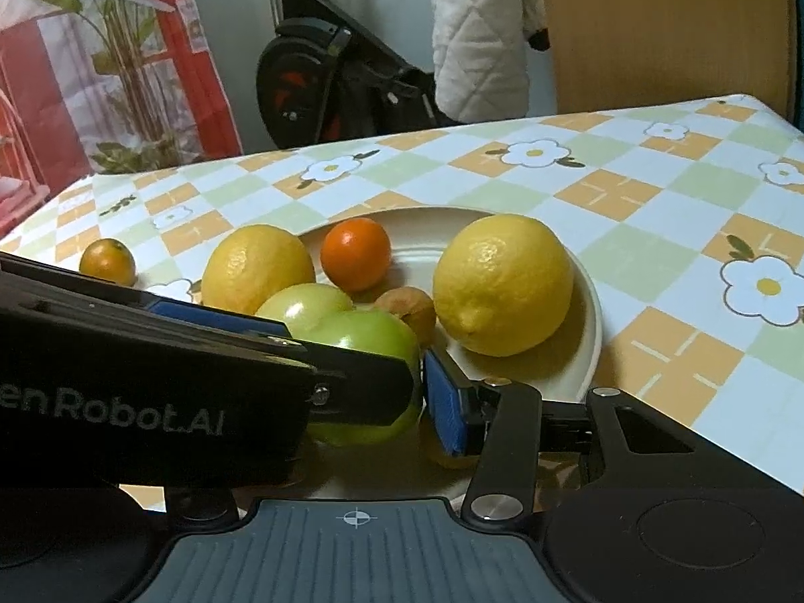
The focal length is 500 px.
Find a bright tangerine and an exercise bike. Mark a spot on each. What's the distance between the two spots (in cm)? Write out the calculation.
Bright tangerine: at (357, 251), depth ≈ 25.1 cm
Exercise bike: at (330, 82), depth ≈ 125.6 cm
Gap in the image plane ≈ 43.0 cm
Depth gap = 125.6 - 25.1 = 100.5 cm
Total distance = sqrt(gap in the image plane^2 + depth gap^2) = sqrt(43.0^2 + 100.5^2) = 109.3 cm
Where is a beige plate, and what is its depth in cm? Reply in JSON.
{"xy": [561, 366], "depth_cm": 18.0}
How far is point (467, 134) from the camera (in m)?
0.447
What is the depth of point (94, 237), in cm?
45.2
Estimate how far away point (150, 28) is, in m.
1.024
